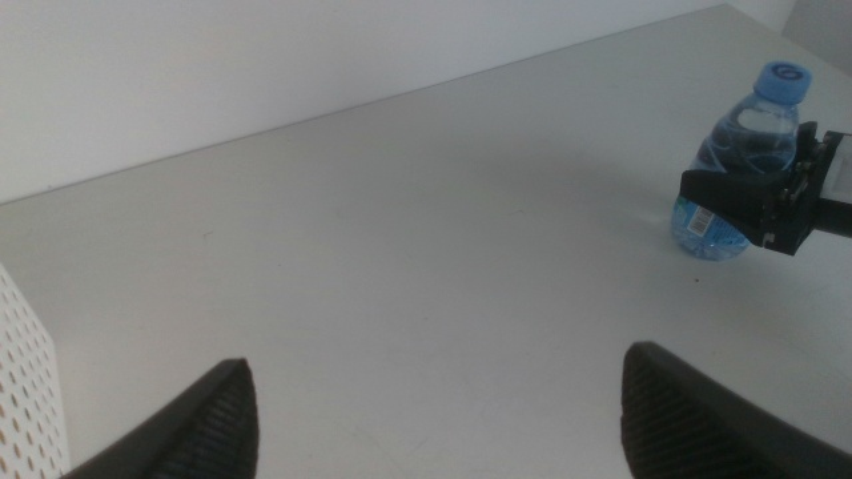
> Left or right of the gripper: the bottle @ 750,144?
right
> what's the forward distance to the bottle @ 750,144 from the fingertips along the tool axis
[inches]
12.8 inches
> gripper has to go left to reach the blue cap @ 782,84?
no
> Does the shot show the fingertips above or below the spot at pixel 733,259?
below
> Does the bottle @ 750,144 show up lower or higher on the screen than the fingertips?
higher
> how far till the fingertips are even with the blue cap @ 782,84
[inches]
12.3 inches
